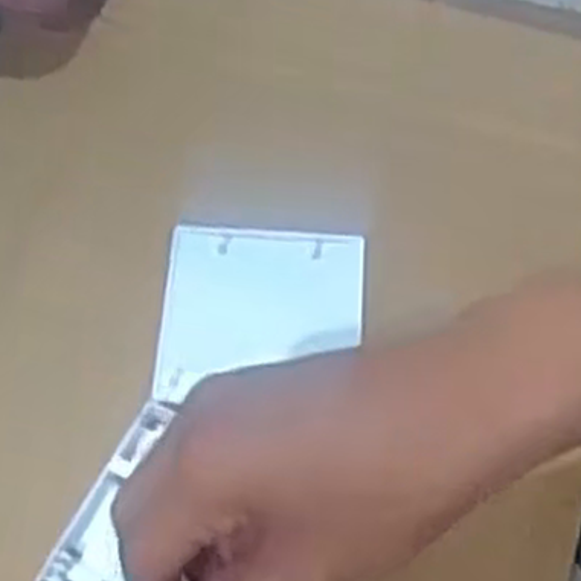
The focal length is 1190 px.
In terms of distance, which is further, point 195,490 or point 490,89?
point 490,89

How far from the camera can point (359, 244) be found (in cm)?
53.1

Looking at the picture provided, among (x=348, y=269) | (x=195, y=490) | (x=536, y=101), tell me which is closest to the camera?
(x=195, y=490)

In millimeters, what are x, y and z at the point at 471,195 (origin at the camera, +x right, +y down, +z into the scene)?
(85, -44, 559)

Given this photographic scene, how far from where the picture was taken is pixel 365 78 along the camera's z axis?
23.01 inches

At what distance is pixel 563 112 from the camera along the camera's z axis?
1.895ft

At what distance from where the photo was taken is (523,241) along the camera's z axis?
0.55m

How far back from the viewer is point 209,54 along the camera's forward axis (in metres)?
0.58

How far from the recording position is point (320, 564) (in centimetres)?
38.2

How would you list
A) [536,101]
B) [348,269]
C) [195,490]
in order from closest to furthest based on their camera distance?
[195,490] → [348,269] → [536,101]

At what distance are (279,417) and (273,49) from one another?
269mm

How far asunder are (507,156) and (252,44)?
0.14 metres

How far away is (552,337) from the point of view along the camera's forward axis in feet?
1.23

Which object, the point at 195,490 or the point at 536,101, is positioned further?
the point at 536,101

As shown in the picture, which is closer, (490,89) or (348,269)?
(348,269)

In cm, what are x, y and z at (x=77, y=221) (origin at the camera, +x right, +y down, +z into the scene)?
(-10.5, -3.4, 57.7)

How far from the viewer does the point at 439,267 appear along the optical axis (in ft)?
1.78

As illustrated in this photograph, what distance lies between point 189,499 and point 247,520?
0.02 m

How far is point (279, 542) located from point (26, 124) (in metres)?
0.28

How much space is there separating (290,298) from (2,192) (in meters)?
0.16

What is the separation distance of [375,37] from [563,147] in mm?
110

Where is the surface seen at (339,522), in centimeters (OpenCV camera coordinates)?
(1.5, 7.2, 37.7)

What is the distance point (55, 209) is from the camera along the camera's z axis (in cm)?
57.4
